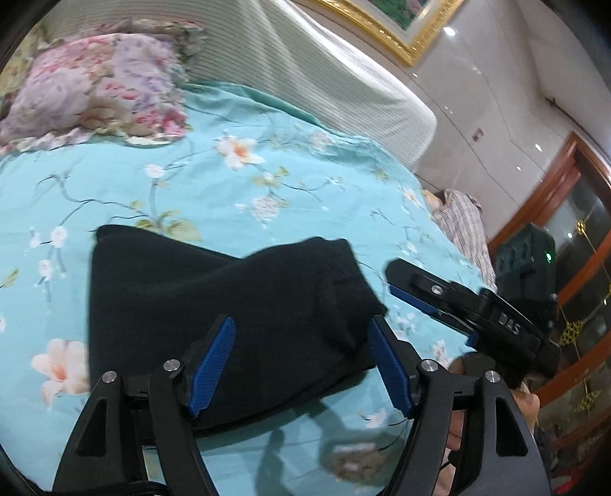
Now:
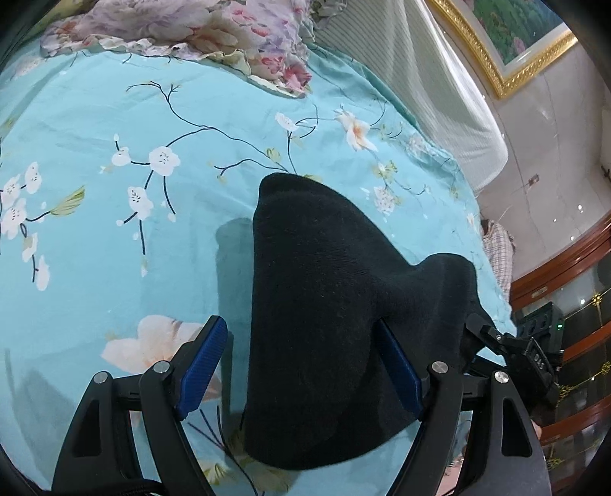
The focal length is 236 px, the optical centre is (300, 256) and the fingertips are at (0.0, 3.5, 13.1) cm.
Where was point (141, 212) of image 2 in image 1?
[46, 276]
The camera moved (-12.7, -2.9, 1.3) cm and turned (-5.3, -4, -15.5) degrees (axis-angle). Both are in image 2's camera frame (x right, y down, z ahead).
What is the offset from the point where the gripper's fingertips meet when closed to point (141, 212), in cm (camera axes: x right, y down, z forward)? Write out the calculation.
Match in image 1: (46, 276)
Lens distortion: too large to triangulate
Depth by eye ≈ 12.2 cm
Right of the camera ≈ -10.0 cm
Down from the camera ≈ -2.8 cm
Offset = (right, down, depth) − fingertips = (-10.0, -2.8, 12.2) − (0.0, 3.5, 13.1) = (-10.0, -6.3, -0.9) cm
Between the fingers? no
